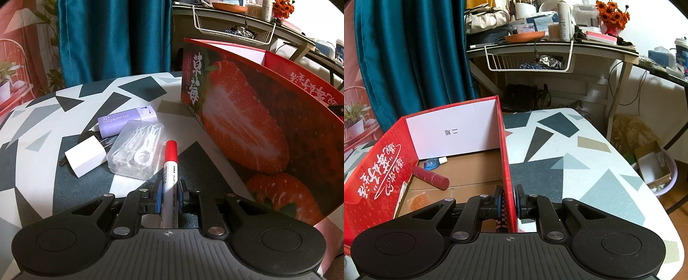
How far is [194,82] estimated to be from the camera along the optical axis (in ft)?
0.807

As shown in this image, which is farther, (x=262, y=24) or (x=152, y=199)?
(x=262, y=24)

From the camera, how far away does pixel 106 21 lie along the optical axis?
0.313 metres

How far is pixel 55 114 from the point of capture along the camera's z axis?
0.285 meters

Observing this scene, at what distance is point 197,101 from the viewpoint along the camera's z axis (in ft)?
0.841

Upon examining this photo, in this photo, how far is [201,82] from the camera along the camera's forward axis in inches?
8.83

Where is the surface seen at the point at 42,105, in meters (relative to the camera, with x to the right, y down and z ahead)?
(-0.340, -0.108, 0.321)

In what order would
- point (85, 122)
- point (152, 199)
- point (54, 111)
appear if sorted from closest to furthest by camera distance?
point (152, 199) → point (85, 122) → point (54, 111)

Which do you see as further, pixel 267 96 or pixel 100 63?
pixel 100 63

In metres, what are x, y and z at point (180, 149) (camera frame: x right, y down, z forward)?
(0.015, 0.005, 0.221)

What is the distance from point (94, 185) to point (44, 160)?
0.349ft

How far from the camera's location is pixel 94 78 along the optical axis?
17.44 inches

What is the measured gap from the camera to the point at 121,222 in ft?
0.215

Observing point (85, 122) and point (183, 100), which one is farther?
point (183, 100)

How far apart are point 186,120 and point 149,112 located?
6.7cm

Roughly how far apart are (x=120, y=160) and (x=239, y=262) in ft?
0.501

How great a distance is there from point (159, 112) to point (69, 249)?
0.873 ft

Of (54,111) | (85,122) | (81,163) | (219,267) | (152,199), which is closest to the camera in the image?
(219,267)

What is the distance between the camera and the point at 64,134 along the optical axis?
235 millimetres

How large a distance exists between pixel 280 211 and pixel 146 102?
0.295 m

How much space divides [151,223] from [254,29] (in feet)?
2.707

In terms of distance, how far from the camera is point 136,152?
0.586 feet

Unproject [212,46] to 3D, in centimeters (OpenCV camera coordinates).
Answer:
(5.5, -12.4, 17.0)
